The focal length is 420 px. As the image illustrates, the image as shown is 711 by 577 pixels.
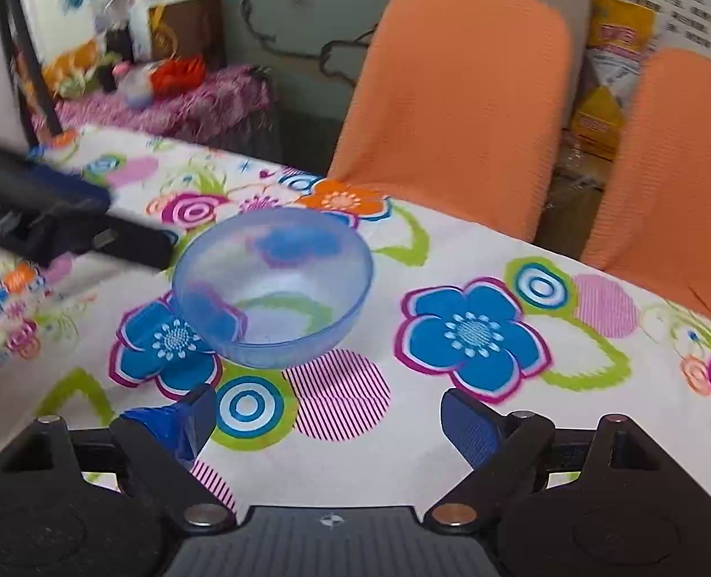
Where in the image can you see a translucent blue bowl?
[271,286]

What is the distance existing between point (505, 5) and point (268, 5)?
103.5 centimetres

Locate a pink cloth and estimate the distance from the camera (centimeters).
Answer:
[176,105], 110.9 centimeters

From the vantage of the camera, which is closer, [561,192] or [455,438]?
[455,438]

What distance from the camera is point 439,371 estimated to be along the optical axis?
22.5cm

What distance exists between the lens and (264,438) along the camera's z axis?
0.20 meters

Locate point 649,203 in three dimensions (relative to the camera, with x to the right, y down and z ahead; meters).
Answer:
(0.485, -0.137, 0.566)

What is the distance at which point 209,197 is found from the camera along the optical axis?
13.38 inches

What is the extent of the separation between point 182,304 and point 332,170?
0.66m

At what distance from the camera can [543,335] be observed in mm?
242

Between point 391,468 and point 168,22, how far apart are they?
1582 millimetres

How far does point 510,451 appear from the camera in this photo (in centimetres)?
7.7

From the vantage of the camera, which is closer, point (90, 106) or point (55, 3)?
point (90, 106)

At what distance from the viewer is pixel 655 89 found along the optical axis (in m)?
0.49

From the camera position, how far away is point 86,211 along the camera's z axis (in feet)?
0.42

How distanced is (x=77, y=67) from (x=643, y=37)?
1.90 meters

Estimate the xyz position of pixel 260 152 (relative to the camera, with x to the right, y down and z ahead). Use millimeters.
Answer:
(-339, -492, 1451)

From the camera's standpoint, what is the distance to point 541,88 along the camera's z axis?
55.3cm

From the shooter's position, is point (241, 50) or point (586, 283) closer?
point (586, 283)
